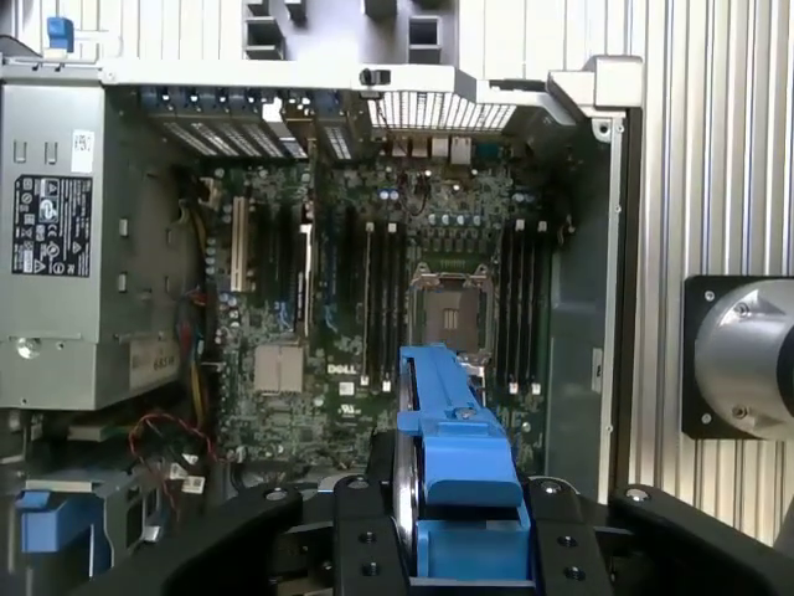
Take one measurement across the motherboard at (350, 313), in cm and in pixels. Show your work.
True size ~ 31.4 cm
Edge pixels: (214, 316), (547, 311)
Apparent size = sqrt((547 - 214)**2 + (316 - 311)**2) = 333 px
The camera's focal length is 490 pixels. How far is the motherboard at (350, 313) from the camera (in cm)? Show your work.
Depth = focal length * true size / apparent size = 490 * 31.4 / 333 = 46.2 cm
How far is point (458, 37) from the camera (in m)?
0.469
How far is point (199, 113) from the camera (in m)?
0.345
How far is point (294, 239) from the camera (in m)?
0.456
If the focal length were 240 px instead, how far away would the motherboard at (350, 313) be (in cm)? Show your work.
Depth = focal length * true size / apparent size = 240 * 31.4 / 333 = 22.6 cm
